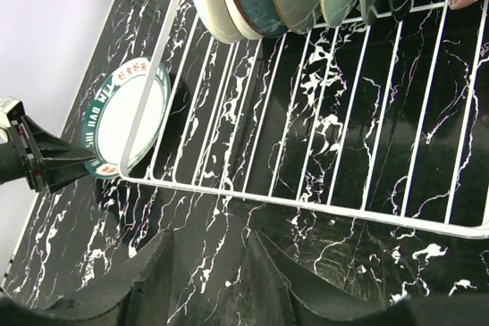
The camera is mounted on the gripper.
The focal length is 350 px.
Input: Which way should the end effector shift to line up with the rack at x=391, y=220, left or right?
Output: Right, that's it.
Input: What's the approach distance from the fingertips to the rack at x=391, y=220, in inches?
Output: About 3 in, forward only.
